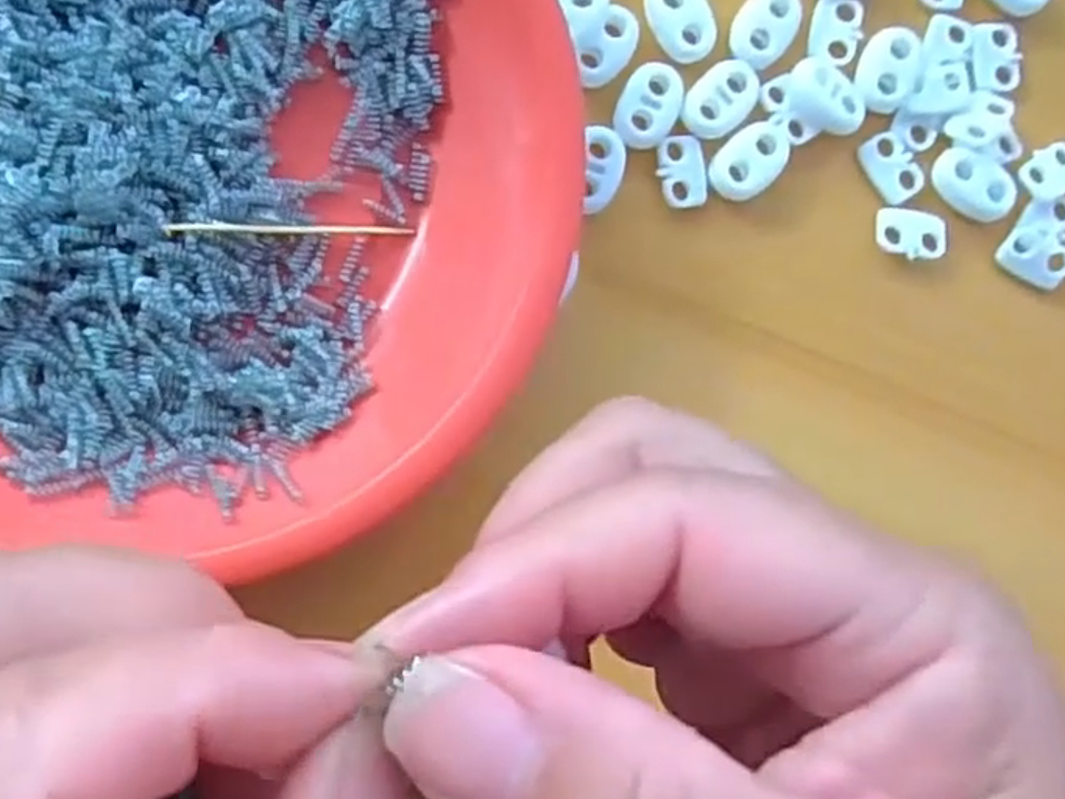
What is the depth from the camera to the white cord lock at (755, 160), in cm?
25.5
